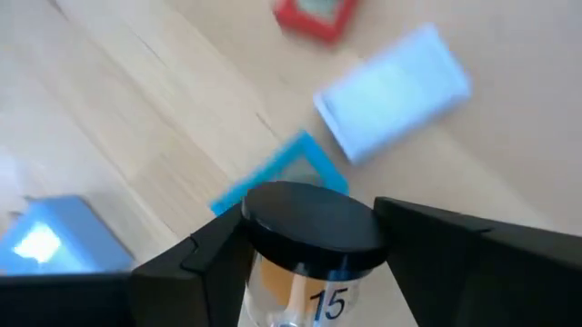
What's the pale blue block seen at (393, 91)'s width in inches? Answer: 1.5 inches.
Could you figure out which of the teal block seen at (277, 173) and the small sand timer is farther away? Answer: The teal block.
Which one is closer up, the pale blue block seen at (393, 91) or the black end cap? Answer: The black end cap.
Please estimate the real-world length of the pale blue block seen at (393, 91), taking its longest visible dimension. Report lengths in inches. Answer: 2.5 inches.
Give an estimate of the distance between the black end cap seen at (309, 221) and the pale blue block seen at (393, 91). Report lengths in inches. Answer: 3.1 inches.
